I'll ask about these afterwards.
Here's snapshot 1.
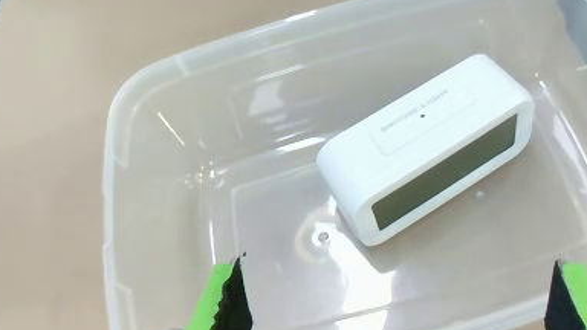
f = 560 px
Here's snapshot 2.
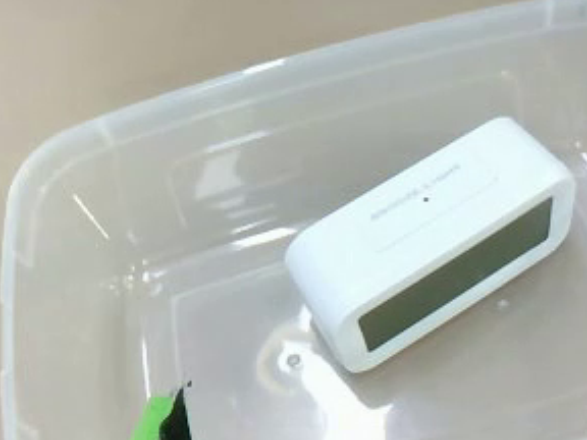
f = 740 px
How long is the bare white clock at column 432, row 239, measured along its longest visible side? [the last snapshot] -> approx. 13.3 cm
